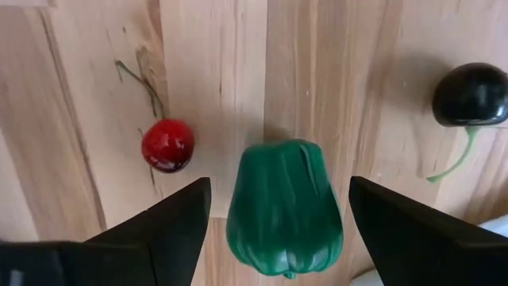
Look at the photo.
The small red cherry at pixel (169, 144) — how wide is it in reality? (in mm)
About 23 mm, judging by the image.
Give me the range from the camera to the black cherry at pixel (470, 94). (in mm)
Maybe 94 mm.
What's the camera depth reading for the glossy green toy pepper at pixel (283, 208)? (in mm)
Estimated at 89 mm.
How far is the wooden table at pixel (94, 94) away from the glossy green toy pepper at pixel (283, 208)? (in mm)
My estimate is 102 mm.
